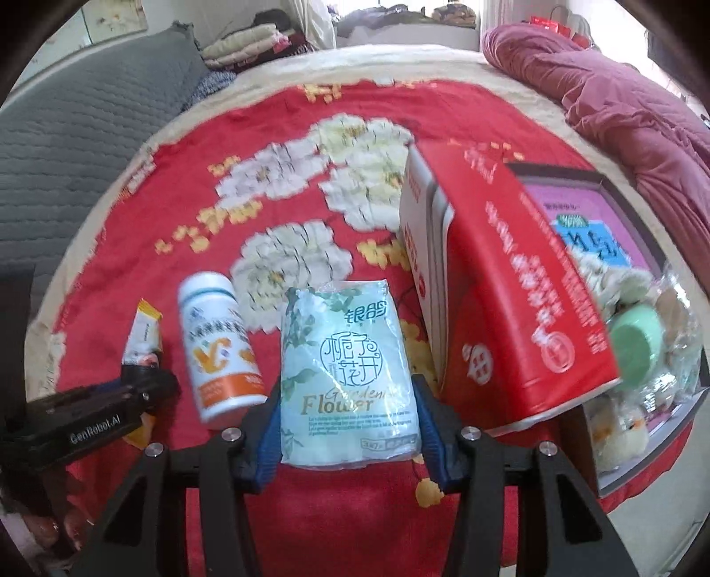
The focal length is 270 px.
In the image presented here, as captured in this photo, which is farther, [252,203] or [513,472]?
[252,203]

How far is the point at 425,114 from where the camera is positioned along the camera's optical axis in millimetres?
357

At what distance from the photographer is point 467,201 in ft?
0.406

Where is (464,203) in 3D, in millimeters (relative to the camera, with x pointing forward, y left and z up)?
(123, -57, 55)

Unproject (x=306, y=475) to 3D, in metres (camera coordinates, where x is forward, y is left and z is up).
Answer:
(0.136, 0.026, -0.095)

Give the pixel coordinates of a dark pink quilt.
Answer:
(621, 97)

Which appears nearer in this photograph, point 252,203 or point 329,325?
point 329,325

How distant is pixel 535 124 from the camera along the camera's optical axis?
1.085 feet

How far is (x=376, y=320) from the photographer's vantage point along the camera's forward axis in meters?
0.109

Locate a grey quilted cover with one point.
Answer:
(80, 132)

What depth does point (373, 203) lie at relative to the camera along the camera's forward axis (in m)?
0.244

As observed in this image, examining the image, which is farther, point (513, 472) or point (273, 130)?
point (273, 130)

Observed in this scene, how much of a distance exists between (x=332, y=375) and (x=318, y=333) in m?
0.018

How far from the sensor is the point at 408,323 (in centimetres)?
18.4

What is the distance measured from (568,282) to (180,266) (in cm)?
32.2

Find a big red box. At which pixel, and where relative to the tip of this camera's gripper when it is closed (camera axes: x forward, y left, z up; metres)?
(510, 284), offset (-0.031, -0.064, 0.047)

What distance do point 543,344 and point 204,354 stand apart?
0.179m

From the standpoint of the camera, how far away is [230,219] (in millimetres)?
273

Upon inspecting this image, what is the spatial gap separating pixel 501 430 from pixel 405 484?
0.218 ft

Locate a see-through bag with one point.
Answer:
[682, 340]

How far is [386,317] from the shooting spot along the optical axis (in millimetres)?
112
